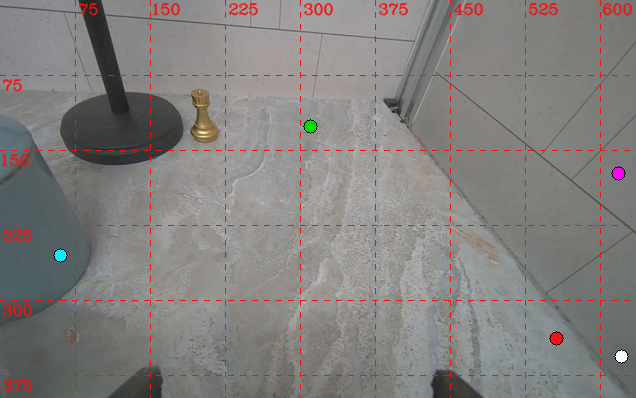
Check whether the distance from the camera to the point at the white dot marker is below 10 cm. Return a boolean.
false

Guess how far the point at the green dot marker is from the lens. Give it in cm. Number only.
36.9

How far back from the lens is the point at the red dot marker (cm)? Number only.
21.2

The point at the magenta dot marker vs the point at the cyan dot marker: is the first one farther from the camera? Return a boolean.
true

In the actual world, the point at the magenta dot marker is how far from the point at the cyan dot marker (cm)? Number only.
41.8

